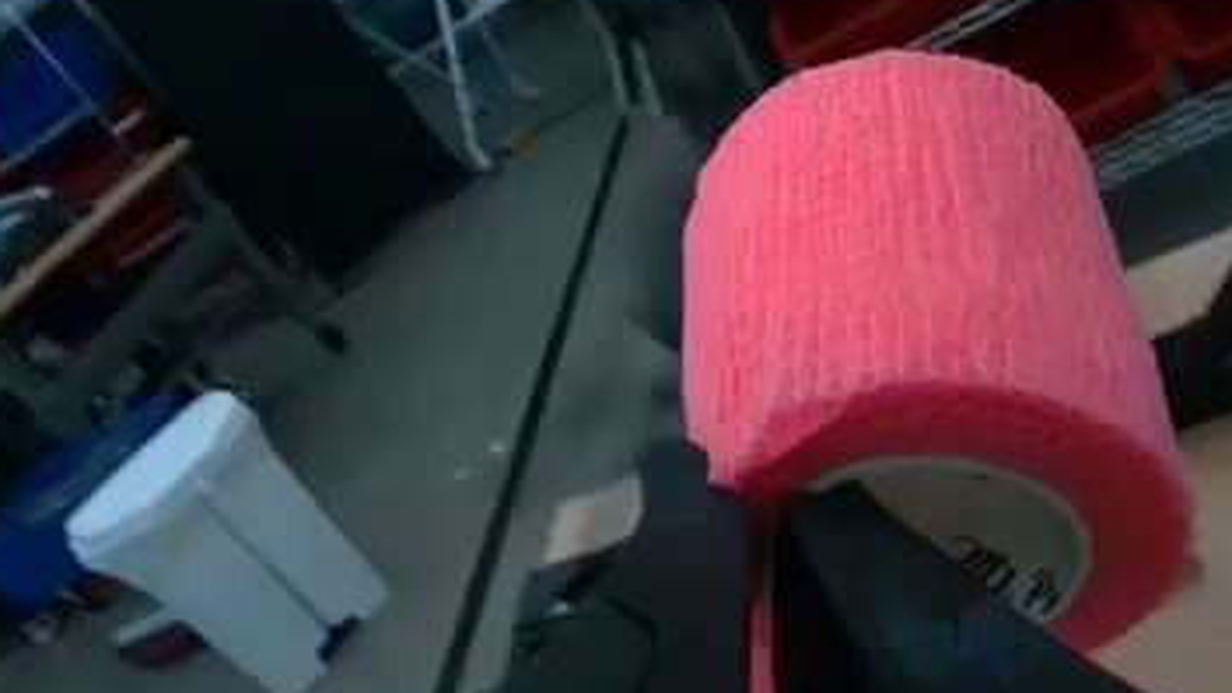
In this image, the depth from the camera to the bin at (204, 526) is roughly 240 centimetres.
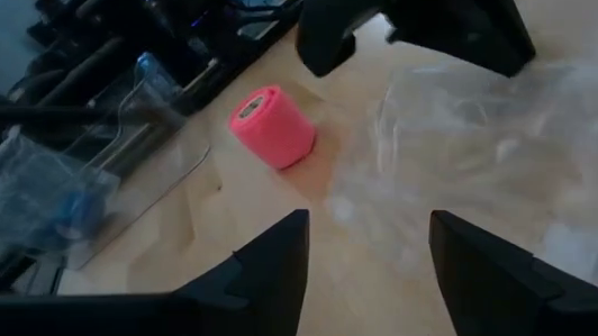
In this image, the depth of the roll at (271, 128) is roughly 29 centimetres.
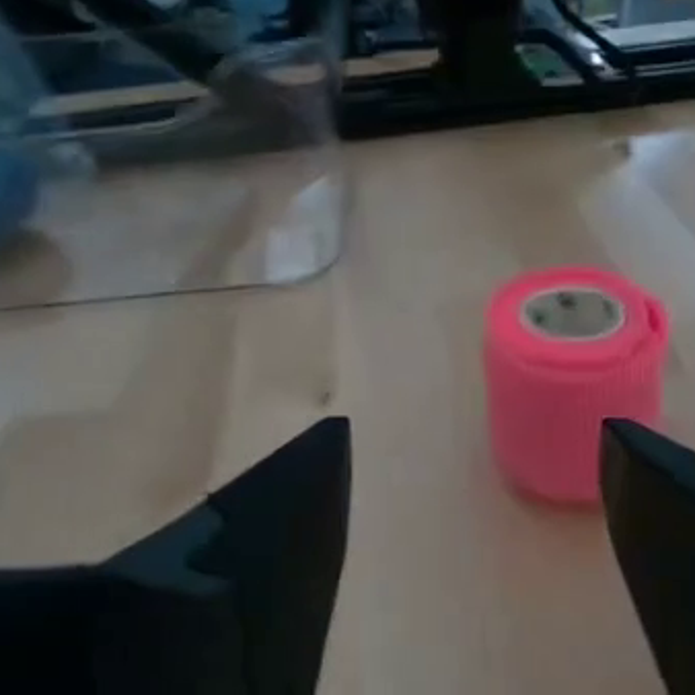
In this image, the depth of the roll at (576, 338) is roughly 19 centimetres.
